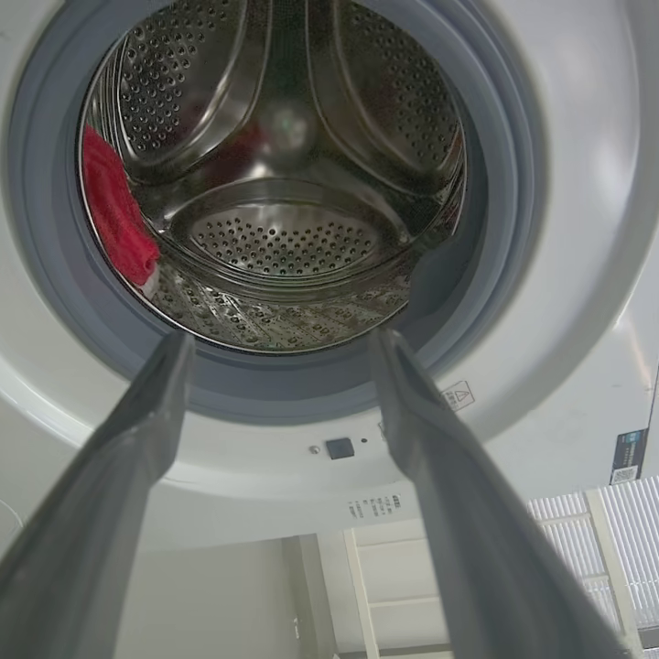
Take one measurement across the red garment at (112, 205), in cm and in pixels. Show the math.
Real span ~ 4.1 cm
Edges: (92, 215), (133, 197)
Span in pixels = sqrt((133 - 92)**2 + (215 - 197)**2) = 45 px
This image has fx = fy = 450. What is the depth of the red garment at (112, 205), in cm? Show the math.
Distance = focal length * real span / span in pixels = 450 * 4.1 / 45 = 41.0 cm
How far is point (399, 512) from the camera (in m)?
0.429
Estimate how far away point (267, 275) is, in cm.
74.0
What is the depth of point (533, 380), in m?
0.350
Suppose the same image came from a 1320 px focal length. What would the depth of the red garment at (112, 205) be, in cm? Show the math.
Distance = focal length * real span / span in pixels = 1320 * 4.1 / 45 = 120.3 cm
